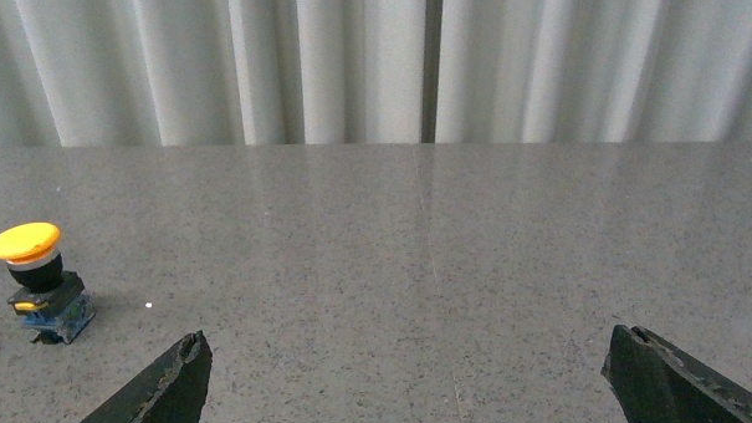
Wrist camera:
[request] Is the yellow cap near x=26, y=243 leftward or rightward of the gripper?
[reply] I'm going with left.
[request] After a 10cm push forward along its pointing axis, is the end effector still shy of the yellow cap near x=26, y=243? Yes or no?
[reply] yes
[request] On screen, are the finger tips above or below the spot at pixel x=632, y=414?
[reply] The finger tips appear above the spot at pixel x=632, y=414 in the picture.
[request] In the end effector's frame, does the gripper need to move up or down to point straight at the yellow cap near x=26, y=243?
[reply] The gripper should go down.
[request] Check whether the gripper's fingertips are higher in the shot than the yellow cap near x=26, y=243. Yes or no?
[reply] No.
